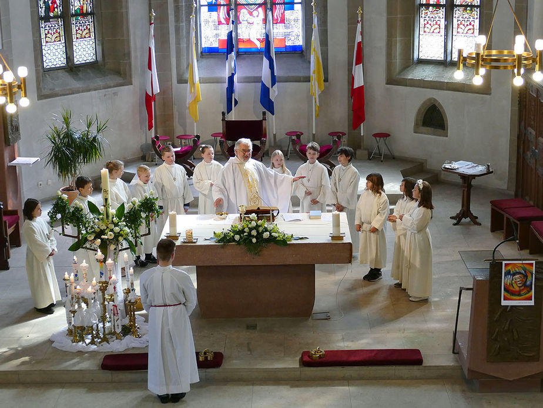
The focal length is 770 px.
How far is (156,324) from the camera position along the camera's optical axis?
7031mm

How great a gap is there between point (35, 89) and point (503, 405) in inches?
386

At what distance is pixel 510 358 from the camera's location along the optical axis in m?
7.21

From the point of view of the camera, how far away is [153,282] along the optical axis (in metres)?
6.92

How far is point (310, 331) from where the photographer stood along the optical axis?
8.48 meters

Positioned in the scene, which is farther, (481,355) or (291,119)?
(291,119)

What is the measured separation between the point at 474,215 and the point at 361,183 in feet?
6.75

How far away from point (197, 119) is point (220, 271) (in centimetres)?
743

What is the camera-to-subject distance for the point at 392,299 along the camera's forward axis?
30.5ft

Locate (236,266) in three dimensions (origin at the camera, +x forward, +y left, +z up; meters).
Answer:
(8.68, 0.39, -0.70)

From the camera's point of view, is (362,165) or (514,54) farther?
(362,165)

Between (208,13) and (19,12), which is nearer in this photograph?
(19,12)

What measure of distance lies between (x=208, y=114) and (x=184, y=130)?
0.60 m

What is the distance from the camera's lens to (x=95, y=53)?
50.6 feet

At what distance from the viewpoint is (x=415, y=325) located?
8570 millimetres

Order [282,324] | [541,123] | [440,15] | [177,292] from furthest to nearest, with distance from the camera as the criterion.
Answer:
[440,15] → [541,123] → [282,324] → [177,292]

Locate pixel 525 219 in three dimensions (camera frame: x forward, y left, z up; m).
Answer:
(11.02, -3.62, -0.23)

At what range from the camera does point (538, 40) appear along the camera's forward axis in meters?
8.14

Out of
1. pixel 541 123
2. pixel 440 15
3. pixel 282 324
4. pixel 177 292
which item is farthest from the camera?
pixel 440 15

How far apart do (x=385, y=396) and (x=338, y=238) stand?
68.5 inches

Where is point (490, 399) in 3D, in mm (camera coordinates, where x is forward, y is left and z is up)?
(7281, -2066, -1842)

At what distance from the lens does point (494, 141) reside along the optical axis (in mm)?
14062

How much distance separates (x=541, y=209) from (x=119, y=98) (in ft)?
27.0
